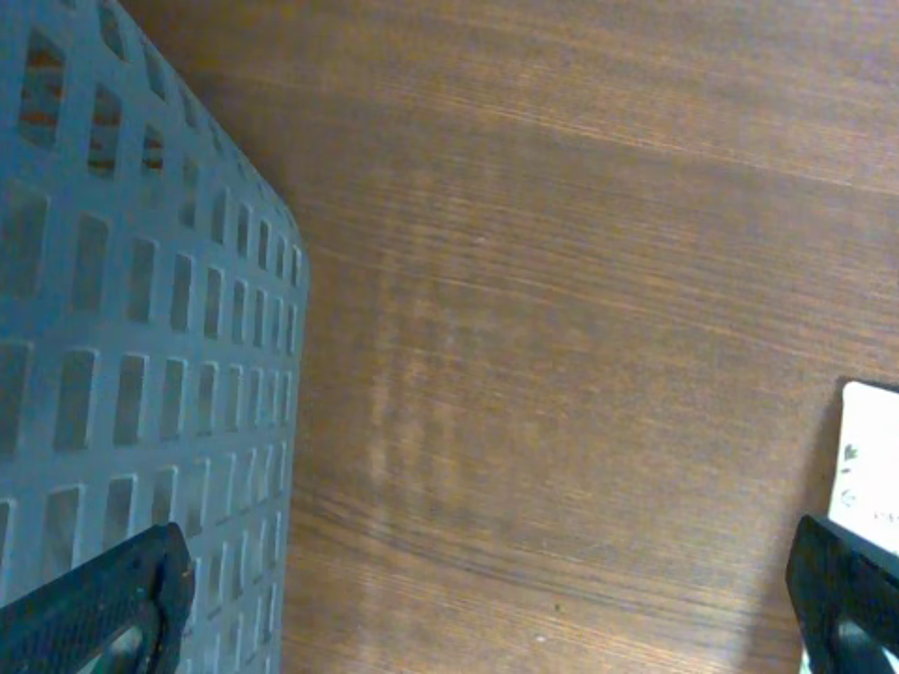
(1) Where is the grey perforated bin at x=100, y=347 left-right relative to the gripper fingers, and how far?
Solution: 10.8 centimetres left or so.
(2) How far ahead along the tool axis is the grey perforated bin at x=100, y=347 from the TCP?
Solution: Around 7.7 centimetres forward.
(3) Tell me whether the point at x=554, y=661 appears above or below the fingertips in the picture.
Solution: The point at x=554, y=661 appears below the fingertips in the picture.
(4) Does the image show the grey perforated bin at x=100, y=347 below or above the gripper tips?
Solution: The grey perforated bin at x=100, y=347 appears above the gripper tips in the image.
